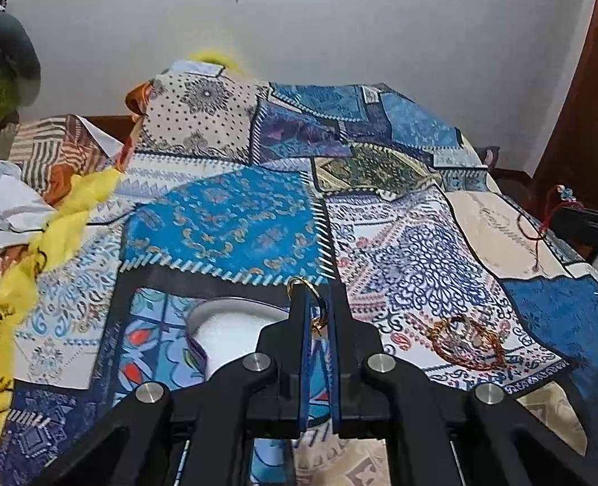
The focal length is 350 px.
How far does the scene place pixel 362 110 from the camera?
850mm

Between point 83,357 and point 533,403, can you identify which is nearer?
point 533,403

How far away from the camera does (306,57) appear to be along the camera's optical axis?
1.403 m

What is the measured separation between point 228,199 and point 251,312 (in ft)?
0.598

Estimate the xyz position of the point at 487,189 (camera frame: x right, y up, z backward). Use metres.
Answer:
(0.416, 0.111, -0.683)

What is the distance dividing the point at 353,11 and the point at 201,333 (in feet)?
4.995

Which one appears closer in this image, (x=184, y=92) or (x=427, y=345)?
(x=427, y=345)

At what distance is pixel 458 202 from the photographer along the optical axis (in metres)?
0.479

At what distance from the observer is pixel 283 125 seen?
0.715 meters

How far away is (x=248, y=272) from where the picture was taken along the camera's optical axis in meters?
0.344

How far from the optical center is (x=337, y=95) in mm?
888

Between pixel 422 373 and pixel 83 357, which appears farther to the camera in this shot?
pixel 83 357

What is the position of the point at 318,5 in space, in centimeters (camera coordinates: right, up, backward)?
(7.2, 101.7, -124.0)

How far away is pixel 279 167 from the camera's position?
55.5 centimetres

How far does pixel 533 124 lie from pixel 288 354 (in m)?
2.446

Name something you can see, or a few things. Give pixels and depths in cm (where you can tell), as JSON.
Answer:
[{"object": "patchwork bedspread", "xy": [228, 228], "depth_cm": 38.1}, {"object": "small gold ring", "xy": [302, 284]}, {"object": "heart-shaped box", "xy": [228, 335], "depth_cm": 25.9}]

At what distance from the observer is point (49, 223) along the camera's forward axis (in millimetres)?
400

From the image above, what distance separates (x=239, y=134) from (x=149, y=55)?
102.3cm
